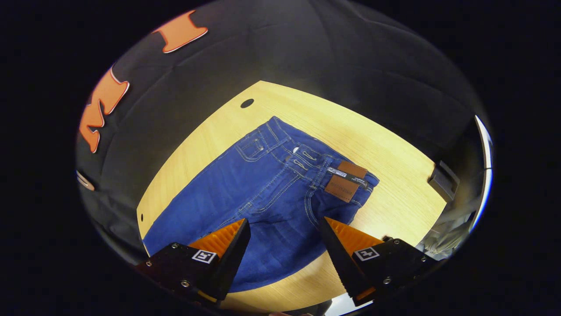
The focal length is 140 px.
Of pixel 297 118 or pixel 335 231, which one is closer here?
pixel 335 231

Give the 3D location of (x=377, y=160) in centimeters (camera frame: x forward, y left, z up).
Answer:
(22.4, -18.3, 0.2)

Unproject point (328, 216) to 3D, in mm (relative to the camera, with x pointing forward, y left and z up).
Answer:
(181, -69, -90)

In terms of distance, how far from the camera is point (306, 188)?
0.716 ft

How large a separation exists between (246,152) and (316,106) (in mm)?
236

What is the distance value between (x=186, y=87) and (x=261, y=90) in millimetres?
309

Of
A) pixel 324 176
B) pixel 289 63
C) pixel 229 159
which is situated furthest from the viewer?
pixel 289 63

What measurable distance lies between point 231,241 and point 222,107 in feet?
2.03

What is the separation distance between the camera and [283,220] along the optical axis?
0.689 ft

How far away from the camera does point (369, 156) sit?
0.770 feet

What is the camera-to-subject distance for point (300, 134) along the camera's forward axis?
0.31 m

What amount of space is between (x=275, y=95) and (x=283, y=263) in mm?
540

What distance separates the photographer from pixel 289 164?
252 millimetres

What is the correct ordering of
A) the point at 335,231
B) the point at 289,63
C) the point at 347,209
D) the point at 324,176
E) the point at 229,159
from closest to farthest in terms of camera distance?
the point at 335,231
the point at 347,209
the point at 324,176
the point at 229,159
the point at 289,63

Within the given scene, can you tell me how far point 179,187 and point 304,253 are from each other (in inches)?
16.99

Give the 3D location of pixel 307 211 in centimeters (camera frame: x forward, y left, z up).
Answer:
(20.3, -4.0, -8.8)

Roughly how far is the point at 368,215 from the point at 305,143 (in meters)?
0.20

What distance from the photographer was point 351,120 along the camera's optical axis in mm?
295

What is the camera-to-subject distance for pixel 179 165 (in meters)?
0.44

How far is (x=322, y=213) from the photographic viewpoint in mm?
189

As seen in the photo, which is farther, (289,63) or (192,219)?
(289,63)

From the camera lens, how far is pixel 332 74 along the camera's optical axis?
0.55 meters
